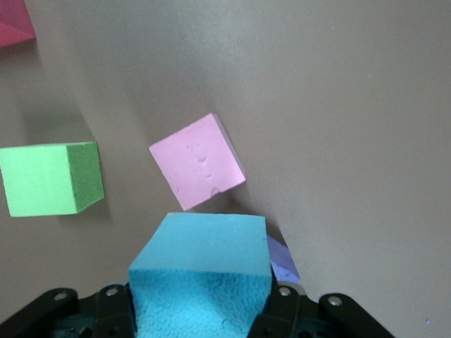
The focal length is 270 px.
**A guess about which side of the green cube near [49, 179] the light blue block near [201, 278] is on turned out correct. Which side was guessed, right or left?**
right

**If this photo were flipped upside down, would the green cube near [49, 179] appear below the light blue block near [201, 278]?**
yes

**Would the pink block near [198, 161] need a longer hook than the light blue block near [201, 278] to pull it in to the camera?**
yes

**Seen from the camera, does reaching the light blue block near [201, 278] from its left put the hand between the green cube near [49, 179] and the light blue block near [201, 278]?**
yes

